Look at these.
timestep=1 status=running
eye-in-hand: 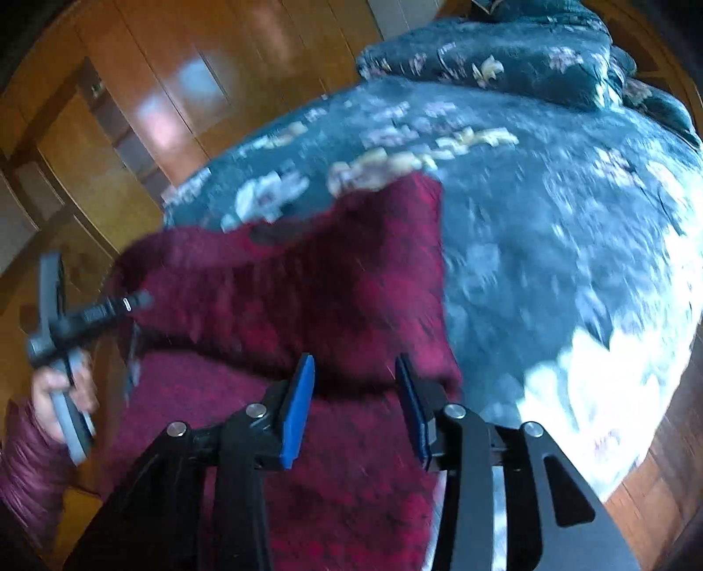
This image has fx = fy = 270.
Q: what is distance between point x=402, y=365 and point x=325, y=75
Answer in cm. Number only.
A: 236.3
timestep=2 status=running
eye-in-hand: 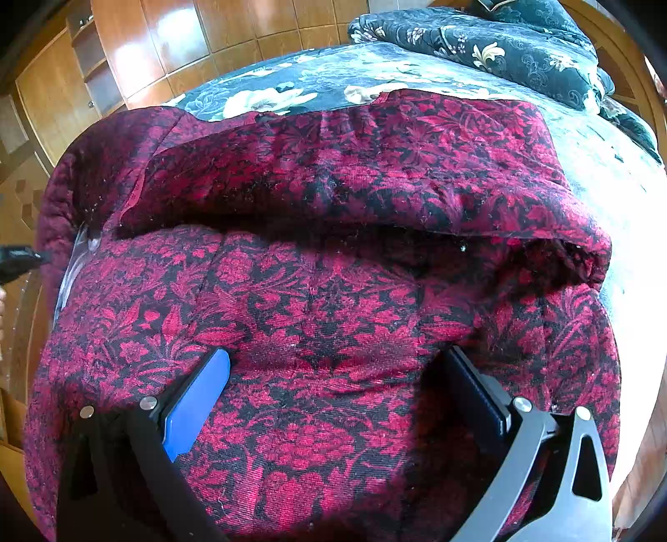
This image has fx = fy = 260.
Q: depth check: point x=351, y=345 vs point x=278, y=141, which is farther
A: point x=278, y=141
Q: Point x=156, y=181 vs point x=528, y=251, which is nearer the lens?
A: point x=528, y=251
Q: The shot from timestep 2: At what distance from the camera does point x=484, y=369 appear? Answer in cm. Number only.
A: 8.5
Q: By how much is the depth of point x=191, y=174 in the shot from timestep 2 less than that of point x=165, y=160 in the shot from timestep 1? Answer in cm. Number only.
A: 134.4
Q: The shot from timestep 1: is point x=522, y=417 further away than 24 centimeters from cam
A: no
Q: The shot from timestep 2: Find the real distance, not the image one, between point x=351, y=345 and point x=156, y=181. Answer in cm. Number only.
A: 20.3
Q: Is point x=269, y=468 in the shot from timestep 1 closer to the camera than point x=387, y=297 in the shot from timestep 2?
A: yes
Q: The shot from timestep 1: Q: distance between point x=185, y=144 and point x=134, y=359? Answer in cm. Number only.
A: 190.3
